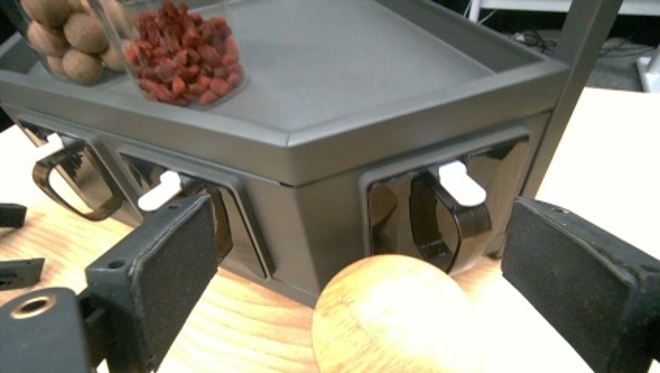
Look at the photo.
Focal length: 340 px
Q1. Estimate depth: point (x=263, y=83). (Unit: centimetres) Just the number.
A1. 20.4

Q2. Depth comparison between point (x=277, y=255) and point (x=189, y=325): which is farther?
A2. point (x=189, y=325)

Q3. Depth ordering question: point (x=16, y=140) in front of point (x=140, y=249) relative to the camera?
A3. nope

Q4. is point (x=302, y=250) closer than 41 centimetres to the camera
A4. yep

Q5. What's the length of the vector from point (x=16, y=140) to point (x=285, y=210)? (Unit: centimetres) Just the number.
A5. 50.0

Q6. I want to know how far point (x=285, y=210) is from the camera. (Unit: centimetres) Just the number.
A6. 14.9

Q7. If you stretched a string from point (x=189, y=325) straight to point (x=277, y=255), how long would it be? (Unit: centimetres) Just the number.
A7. 10.7

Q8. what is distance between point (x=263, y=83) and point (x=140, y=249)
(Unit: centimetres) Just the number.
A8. 15.7

